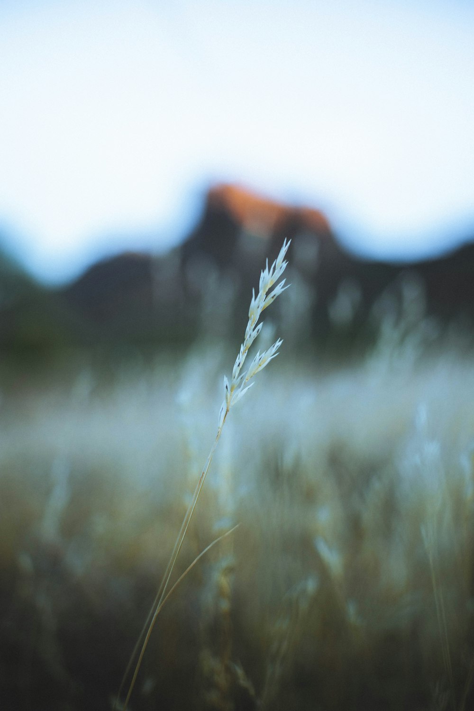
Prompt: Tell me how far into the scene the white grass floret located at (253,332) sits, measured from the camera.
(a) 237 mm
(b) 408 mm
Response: a

